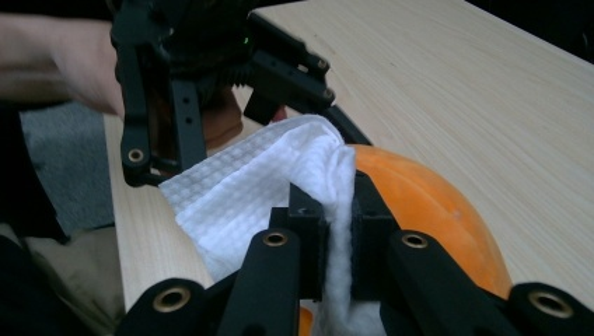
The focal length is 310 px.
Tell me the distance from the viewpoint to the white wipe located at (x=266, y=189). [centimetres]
10.1 cm
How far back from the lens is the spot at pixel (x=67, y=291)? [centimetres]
26.8 cm
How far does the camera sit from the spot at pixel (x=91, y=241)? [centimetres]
30.0 cm
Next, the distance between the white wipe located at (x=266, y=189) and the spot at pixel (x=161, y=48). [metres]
0.085 m
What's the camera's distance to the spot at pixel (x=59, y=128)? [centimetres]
127.3 cm
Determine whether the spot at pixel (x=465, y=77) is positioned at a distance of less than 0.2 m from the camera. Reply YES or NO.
NO
